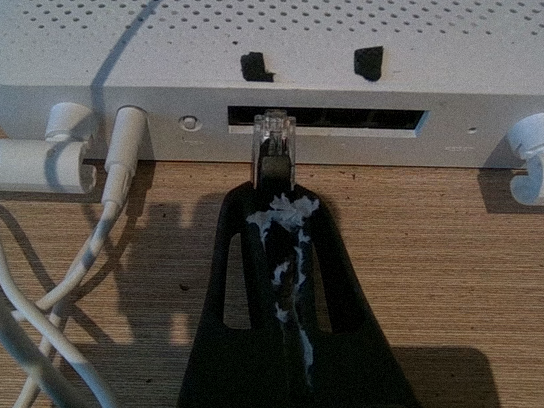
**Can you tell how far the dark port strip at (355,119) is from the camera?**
Estimated at 5.0 inches.

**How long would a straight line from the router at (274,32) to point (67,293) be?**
Just about 3.4 inches.

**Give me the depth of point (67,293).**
The depth is 3.9 inches.

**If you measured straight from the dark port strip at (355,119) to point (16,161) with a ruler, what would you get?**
3.7 inches

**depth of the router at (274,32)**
I'd say 4.8 inches.

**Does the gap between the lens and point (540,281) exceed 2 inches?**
yes

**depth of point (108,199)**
4.2 inches.

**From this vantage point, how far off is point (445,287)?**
Looks like 4.9 inches.

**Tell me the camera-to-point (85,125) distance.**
About 4.6 inches.

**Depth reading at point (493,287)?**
Depth: 5.0 inches.

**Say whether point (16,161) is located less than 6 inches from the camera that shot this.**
yes

